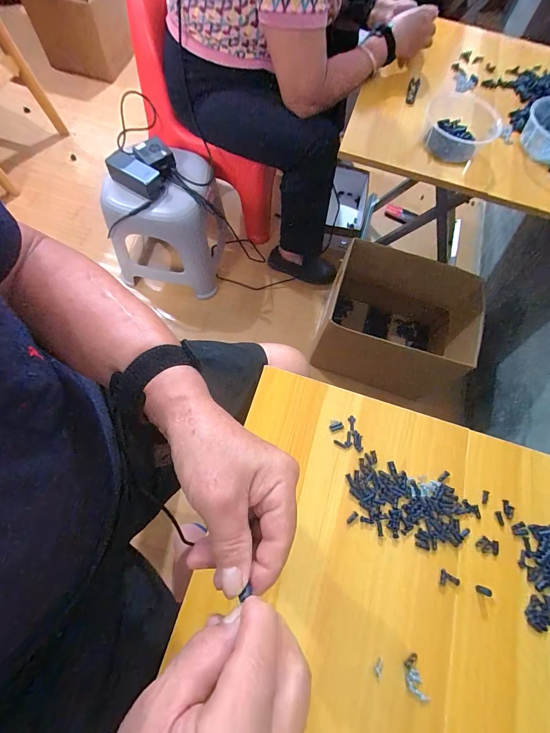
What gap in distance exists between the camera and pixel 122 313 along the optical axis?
10.26 inches

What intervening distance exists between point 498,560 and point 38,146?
6.631 ft

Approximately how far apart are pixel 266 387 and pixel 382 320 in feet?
2.46

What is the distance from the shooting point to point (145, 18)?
0.84 metres

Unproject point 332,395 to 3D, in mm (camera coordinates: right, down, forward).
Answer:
(80, 40, 458)

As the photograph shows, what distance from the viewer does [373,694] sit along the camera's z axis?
1.127 feet

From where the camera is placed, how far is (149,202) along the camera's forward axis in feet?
2.82

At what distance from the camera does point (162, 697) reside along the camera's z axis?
0.496 ft

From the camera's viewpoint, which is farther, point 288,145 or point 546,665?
point 288,145

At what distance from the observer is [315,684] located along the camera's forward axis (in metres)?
0.34

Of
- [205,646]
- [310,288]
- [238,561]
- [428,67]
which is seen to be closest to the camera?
[205,646]

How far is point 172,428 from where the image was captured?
22.4 centimetres

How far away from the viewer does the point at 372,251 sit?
35.50 inches

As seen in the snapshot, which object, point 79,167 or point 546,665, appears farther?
point 79,167

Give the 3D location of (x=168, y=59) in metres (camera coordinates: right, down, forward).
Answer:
(-0.274, -0.795, 0.850)

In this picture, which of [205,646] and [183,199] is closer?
[205,646]

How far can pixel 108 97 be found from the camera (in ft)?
4.37

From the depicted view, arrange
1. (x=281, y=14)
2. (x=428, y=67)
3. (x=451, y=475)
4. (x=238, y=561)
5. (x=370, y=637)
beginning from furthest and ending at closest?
(x=428, y=67) > (x=281, y=14) > (x=451, y=475) > (x=370, y=637) > (x=238, y=561)

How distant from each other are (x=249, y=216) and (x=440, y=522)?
41.15 inches

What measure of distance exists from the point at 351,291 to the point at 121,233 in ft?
2.24

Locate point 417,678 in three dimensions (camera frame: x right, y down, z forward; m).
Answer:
(0.149, 0.327, 0.344)

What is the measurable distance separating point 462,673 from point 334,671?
0.14 metres

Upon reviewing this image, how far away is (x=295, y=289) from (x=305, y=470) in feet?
2.69
